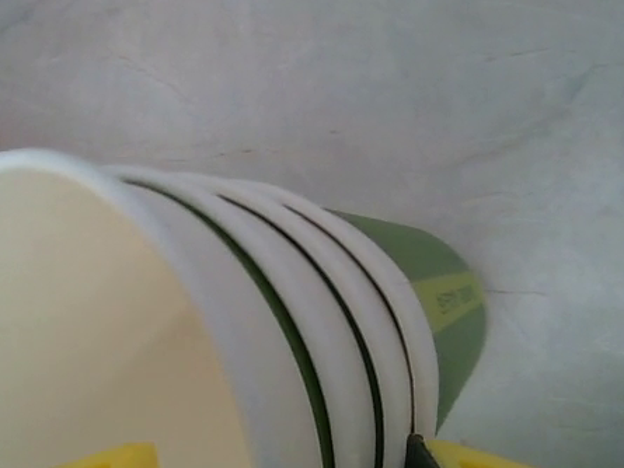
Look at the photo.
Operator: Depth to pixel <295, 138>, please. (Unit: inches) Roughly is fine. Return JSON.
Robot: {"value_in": 10}
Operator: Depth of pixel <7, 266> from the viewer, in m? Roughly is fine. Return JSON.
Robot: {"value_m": 0.11}
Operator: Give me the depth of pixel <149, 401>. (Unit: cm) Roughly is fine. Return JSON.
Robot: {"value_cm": 13}
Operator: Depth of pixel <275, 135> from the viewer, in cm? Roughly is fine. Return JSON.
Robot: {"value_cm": 26}
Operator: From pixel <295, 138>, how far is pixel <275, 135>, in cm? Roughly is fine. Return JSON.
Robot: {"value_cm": 1}
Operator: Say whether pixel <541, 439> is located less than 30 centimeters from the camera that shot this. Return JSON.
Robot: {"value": true}
